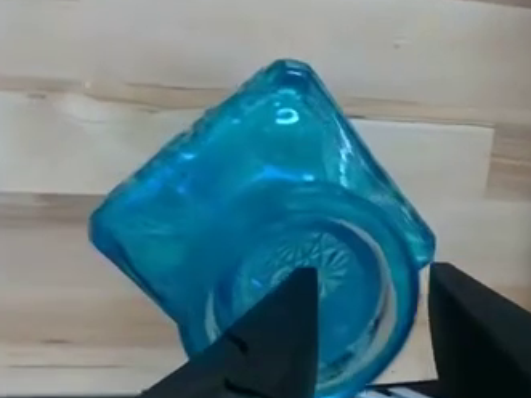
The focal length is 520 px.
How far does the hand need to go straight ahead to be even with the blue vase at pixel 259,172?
1.6cm
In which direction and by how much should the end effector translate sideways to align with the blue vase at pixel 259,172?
left: 2.5cm
